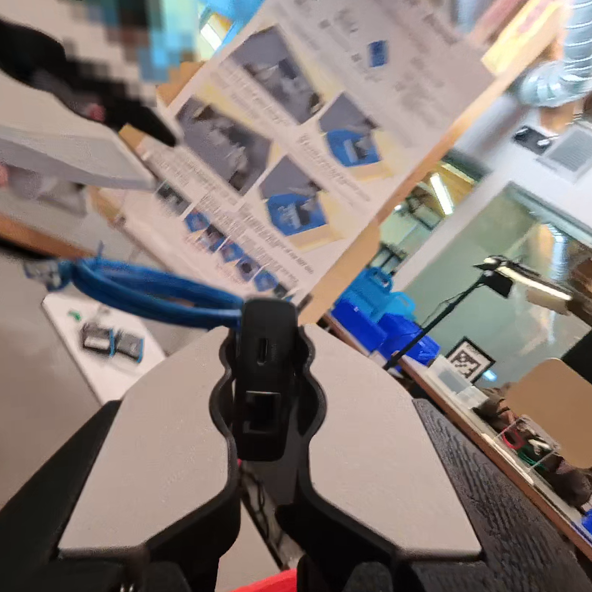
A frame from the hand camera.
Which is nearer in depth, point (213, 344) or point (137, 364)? Point (213, 344).
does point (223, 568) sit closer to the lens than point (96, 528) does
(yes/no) No.
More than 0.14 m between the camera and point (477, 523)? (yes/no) No.
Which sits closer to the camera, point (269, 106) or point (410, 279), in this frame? Point (269, 106).
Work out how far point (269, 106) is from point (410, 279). 3.684 m.
